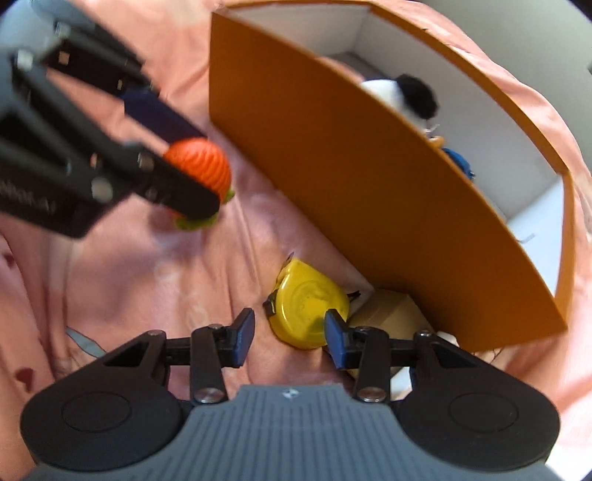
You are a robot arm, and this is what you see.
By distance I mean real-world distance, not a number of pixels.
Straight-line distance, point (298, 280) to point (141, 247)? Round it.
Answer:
Roughly 10 cm.
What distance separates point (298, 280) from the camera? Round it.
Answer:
Roughly 16 cm.
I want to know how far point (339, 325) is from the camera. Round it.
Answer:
The depth is 11 cm.
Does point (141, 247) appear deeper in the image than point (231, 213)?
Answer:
No
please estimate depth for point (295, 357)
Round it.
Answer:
Roughly 15 cm from the viewpoint.
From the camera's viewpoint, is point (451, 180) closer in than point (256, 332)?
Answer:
Yes
